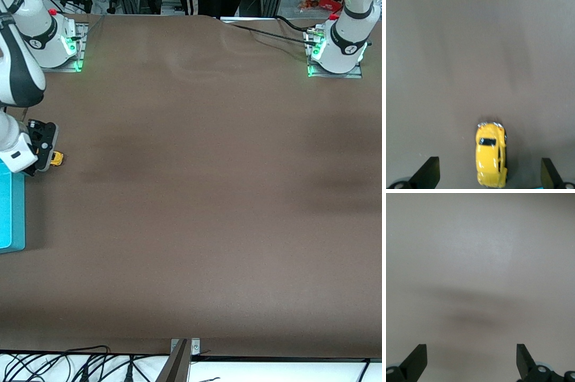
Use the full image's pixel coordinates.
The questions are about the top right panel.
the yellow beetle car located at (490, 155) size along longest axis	10.2cm.
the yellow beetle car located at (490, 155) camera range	25.5cm.
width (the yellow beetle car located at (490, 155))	4.6cm.
